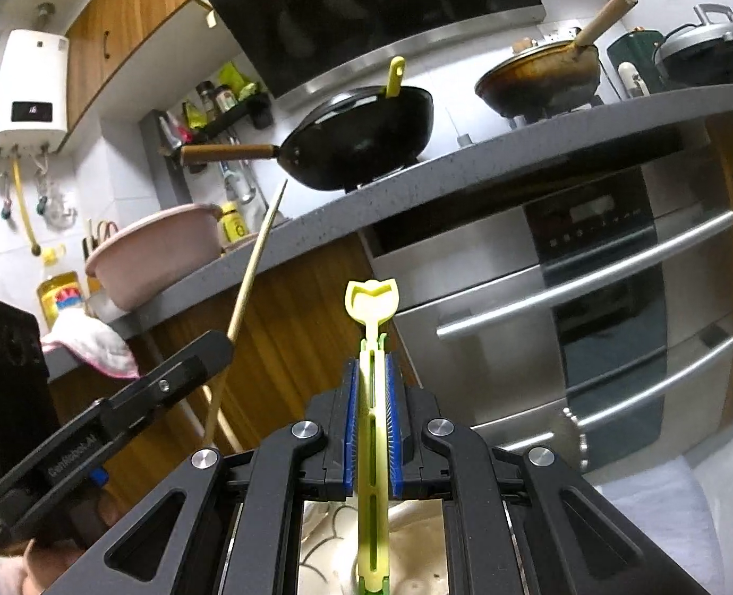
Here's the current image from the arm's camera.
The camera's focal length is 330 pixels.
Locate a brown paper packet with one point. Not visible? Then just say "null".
null
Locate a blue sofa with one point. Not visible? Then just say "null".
null
So is the spot at (322,417) further from the camera than 0.05 m, would you say? Write 1 for yes and 0 for no.
1
Give a pixel on a yellow-green utensil handle, and its distance along the optical axis in m. Not visible? Then just say "null".
(373,386), 0.116 m
Can you tell if the spot at (211,240) is closer to the camera than the spot at (201,383)? Write 1 for yes and 0 for no.
0
